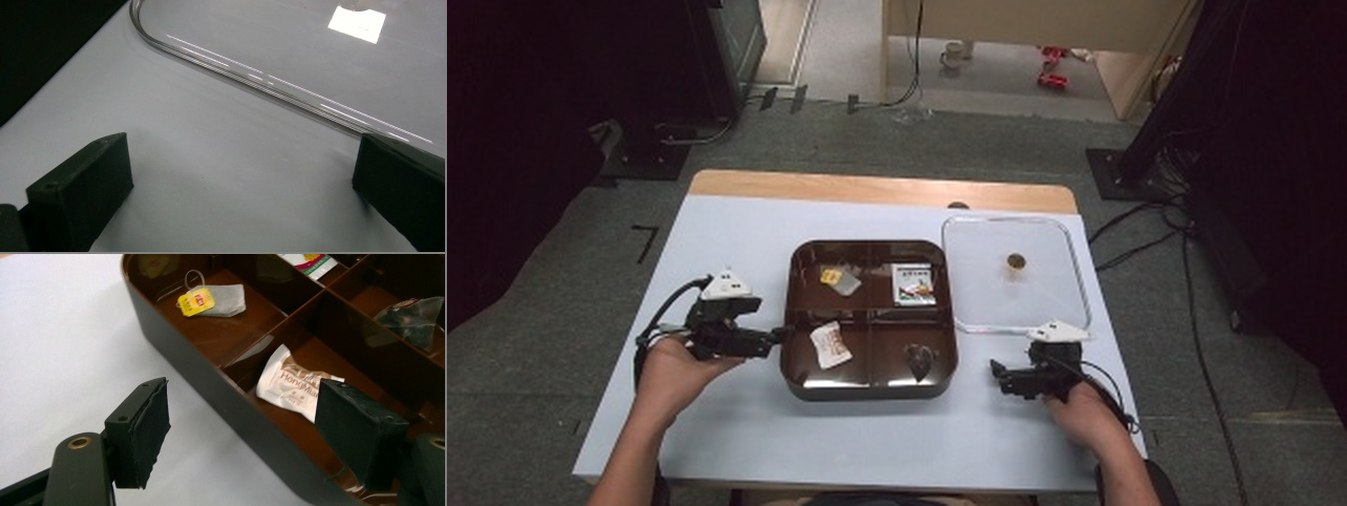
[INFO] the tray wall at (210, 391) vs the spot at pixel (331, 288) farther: spot at pixel (331, 288)
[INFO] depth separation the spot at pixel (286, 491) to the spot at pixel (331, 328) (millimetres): 42
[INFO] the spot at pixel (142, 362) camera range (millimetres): 198
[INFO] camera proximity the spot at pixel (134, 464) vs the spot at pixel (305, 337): spot at pixel (134, 464)
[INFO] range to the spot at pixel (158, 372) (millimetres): 195
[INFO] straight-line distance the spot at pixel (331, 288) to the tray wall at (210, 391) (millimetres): 142
